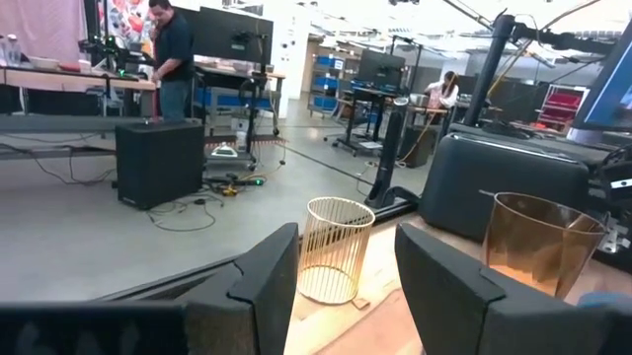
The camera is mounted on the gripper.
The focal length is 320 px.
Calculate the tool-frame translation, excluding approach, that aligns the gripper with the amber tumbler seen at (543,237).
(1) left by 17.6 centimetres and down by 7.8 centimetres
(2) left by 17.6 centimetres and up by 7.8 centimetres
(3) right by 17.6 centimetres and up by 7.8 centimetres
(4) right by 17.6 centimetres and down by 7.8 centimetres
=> (4) right by 17.6 centimetres and down by 7.8 centimetres
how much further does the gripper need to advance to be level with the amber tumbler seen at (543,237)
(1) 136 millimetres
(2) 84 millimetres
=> (1) 136 millimetres
